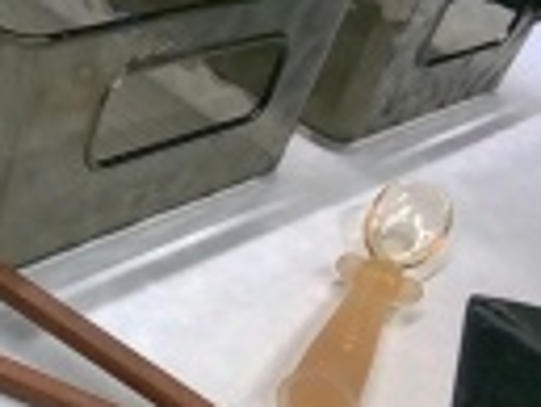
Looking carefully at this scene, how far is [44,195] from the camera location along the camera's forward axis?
24.4cm

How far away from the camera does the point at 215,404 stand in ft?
0.733

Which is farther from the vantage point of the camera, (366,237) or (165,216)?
(366,237)

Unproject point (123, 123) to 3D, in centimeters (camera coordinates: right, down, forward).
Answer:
(-4.4, -2.4, 27.0)

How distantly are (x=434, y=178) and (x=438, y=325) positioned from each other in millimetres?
99

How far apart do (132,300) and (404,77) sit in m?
0.174

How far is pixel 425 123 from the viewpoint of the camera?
438 mm

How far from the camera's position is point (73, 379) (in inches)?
9.05

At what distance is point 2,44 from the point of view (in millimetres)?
205

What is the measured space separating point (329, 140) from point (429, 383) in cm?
13.5

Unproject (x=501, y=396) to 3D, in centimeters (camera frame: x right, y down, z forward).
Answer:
(2.2, 1.9, 9.5)

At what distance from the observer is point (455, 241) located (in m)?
0.360

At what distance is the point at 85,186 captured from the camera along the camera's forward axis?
0.844ft

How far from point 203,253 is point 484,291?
3.98 inches

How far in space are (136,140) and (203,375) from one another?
7.6cm

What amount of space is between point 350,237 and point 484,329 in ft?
0.785

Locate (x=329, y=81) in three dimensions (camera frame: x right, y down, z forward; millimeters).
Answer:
(20, -47, 379)

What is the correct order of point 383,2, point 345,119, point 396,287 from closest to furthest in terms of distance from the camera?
point 396,287 → point 383,2 → point 345,119

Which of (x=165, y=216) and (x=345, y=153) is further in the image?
(x=345, y=153)

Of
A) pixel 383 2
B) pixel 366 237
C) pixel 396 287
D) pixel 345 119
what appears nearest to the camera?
pixel 396 287

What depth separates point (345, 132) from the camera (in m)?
0.386

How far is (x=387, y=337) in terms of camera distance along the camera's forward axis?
0.294m
